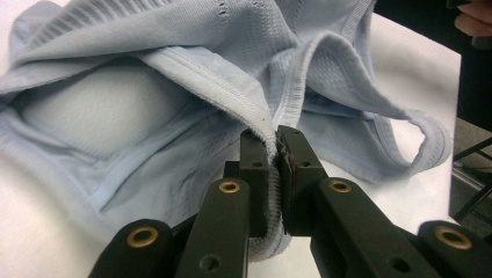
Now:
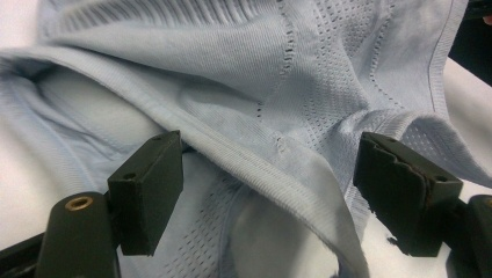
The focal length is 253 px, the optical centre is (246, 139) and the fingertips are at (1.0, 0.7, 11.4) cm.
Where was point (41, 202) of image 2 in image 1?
[47, 224]
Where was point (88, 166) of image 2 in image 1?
[77, 175]
